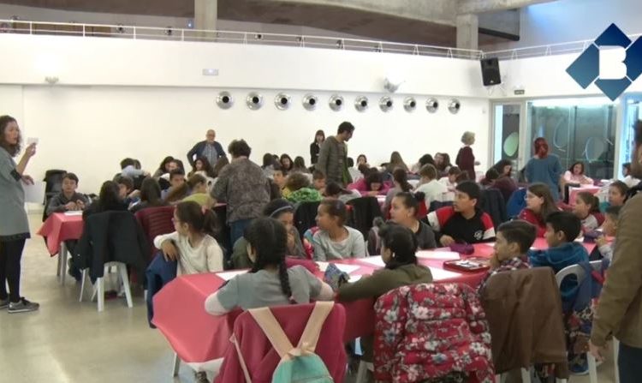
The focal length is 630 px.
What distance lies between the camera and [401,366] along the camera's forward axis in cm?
253

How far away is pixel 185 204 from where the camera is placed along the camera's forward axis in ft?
11.8

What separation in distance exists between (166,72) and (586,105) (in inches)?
333

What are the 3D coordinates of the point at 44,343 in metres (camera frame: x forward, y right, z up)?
(4.18, -1.83, -1.00)

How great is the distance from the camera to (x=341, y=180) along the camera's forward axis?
6812mm

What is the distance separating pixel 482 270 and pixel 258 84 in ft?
28.7

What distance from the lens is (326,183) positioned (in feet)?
20.3

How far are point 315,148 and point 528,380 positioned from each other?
8155mm

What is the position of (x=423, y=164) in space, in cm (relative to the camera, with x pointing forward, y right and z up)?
(809, 131, 35)

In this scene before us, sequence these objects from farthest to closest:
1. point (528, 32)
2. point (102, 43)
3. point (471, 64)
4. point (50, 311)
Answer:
point (528, 32) > point (471, 64) > point (102, 43) > point (50, 311)

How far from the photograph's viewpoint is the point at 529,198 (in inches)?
176

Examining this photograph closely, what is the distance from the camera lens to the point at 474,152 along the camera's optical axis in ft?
47.0

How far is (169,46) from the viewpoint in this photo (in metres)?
10.8

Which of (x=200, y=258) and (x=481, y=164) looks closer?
(x=200, y=258)

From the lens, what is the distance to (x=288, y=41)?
1434 centimetres

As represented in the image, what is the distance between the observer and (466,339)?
101 inches

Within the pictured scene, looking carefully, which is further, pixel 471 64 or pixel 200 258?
pixel 471 64

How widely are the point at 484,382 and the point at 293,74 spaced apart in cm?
967

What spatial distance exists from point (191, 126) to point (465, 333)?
9361mm

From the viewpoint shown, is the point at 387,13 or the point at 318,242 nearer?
the point at 318,242

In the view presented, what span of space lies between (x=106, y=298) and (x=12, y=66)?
6265mm

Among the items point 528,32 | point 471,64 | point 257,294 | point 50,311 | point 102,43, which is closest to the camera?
point 257,294

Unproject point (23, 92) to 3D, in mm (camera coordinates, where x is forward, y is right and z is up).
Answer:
(10242, -4836, 1601)
